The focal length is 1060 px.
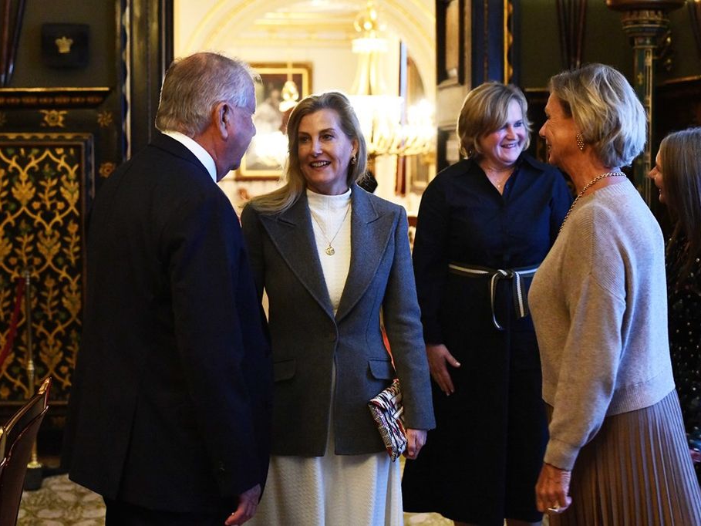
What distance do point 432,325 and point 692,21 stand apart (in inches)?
104

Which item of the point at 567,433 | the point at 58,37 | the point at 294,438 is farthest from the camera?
the point at 58,37

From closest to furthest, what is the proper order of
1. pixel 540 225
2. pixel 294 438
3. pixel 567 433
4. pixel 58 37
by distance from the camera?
pixel 567 433 < pixel 294 438 < pixel 540 225 < pixel 58 37

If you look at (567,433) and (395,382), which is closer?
(567,433)

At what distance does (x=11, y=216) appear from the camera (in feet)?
18.4

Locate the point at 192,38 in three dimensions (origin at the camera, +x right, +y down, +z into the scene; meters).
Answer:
(-1.74, -2.48, 11.67)

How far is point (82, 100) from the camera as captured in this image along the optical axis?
558 centimetres

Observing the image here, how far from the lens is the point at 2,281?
5.63 meters

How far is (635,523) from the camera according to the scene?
92.3 inches

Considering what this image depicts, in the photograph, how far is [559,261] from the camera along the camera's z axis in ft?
7.84

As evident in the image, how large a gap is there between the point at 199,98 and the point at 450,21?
3.80 metres

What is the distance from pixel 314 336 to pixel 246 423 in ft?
2.26

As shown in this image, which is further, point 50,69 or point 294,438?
point 50,69

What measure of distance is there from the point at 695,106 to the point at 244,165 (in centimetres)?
1061

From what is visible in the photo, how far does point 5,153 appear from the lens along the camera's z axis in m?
5.60

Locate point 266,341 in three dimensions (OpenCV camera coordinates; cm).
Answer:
(-20, 18, 246)

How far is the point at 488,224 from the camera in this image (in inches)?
141

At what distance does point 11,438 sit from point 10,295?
346 centimetres

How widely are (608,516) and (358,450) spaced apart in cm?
78

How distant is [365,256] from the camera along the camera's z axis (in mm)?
2979

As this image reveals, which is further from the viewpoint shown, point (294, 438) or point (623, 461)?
point (294, 438)

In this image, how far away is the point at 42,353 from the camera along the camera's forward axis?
5.66m

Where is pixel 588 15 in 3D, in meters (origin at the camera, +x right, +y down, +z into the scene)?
(1.31, -1.36, 5.81)
